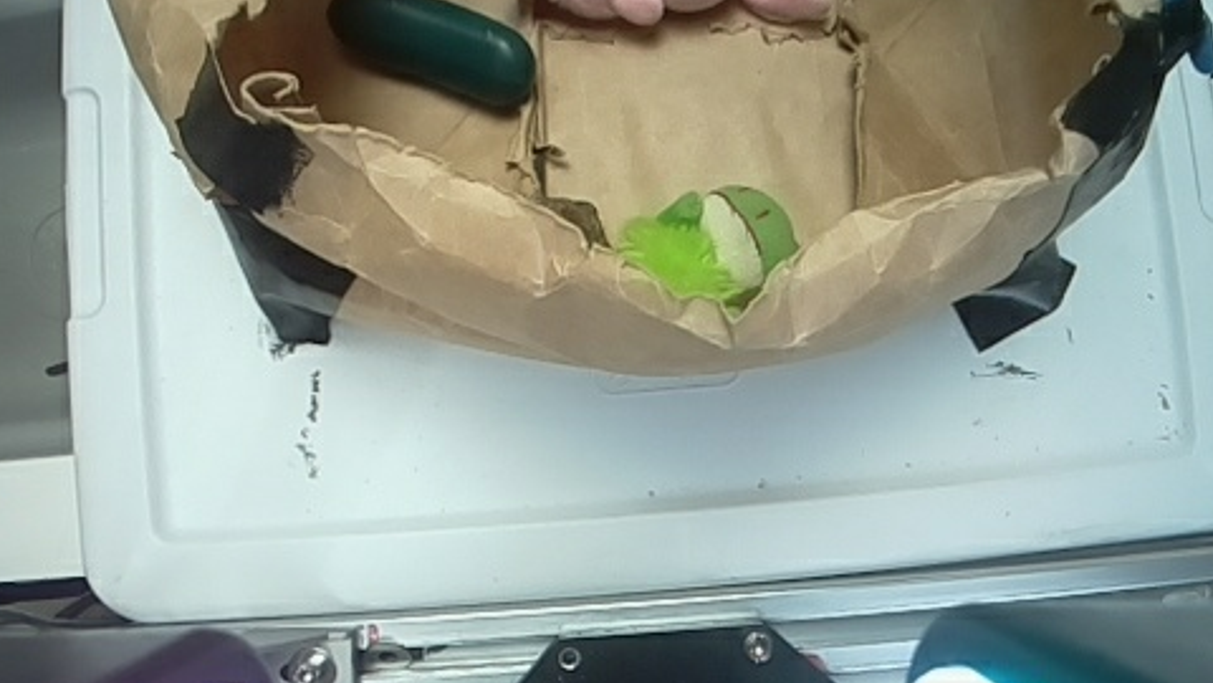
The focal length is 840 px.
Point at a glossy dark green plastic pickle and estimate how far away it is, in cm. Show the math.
Position in the image: (433, 46)
Edge pixels: (418, 84), (447, 0)
Size in the image = sqrt((447 - 418)^2 + (84 - 0)^2) = 89 px
Physical size ≈ 2.8 cm
Distance from the camera = focal length * physical size / size in the image = 840 * 2.8 / 89 = 26.4 cm
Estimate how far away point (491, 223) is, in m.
0.16
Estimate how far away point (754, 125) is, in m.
0.28
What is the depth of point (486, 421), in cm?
28.2
